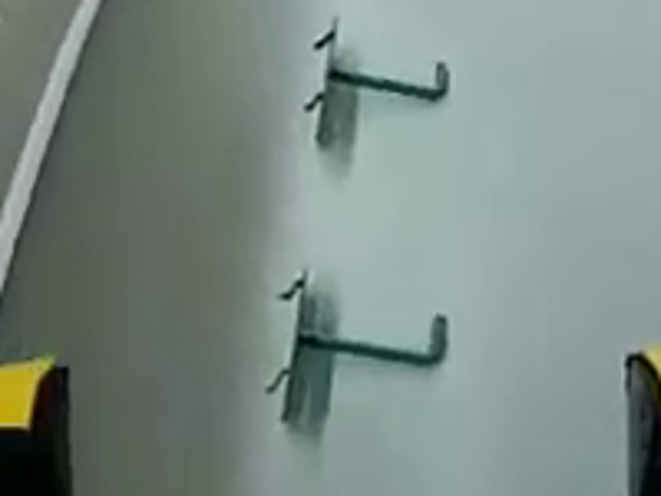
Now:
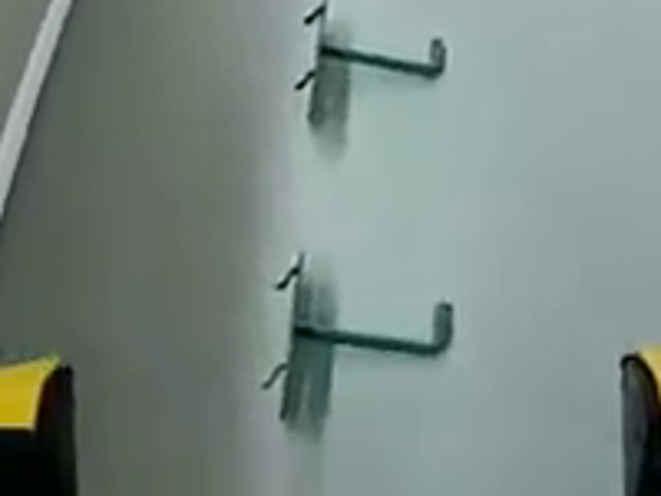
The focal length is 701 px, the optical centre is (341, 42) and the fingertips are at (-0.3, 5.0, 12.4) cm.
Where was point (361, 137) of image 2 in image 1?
[367, 157]
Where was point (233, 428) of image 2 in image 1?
[235, 431]
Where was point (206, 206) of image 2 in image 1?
[216, 220]
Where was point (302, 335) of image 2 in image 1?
[305, 343]
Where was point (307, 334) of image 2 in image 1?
[310, 342]
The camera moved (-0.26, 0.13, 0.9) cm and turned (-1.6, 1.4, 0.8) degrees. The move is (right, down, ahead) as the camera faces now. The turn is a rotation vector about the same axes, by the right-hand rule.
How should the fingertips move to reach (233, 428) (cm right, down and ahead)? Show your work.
In image 1: (235, 431)
Lens distortion: too large to triangulate
Depth ≈ 15.8 cm
Right of the camera ≈ -2.8 cm
Down from the camera ≈ 9.9 cm
From the fingertips = (right, down, depth) - fingertips = (-2.8, 9.9, 15.8) - (-0.3, 5.0, 12.4) = (-2.5, 4.9, 3.4) cm
If I closed now, would that point be between the fingertips? no
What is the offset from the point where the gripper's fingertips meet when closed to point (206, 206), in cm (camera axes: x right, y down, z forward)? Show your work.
In image 1: (216, 220)
Lens distortion: small
Corrected for the turn = (216, 220) rotated by (1.6, -1.4, -0.8) degrees = (202, 202)
Parallax in x = 202 - 206 = -4 px, too small to triangulate
Depth ≈ 20.1 cm
Right of the camera ≈ -4.0 cm
Down from the camera ≈ 4.9 cm
From the fingertips = (right, down, depth) - fingertips = (-4.0, 4.9, 20.1) - (-0.3, 5.0, 12.4) = (-3.7, -0.1, 7.7) cm
If I closed now, would that point be between the fingertips? no
